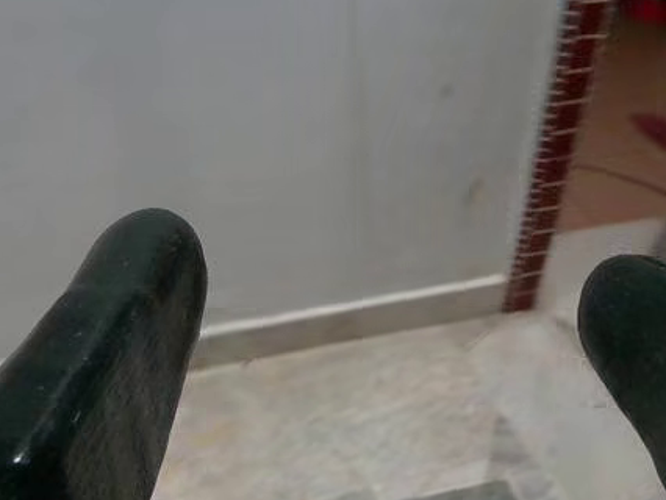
### dist the point at x=346, y=325 to the point at x=285, y=363? (in mm)
127

### Does the gap between the lens and the point at x=58, y=164 exceed 400 millimeters?
Yes

### Distance from camera: which is greater, the point at x=346, y=325 or the point at x=128, y=388?
point at x=346, y=325

### Need the camera-distance difference: the point at x=285, y=363 minus the point at x=157, y=355. (in mm)
1065

### Estimate how far from the lens the point at x=336, y=132 is. (in mm)
913

### distance camera the point at x=78, y=350
(in mm)
66

### I'd like to know the distance between the point at x=78, y=350 and the point at x=157, y=355. (in mm)
16

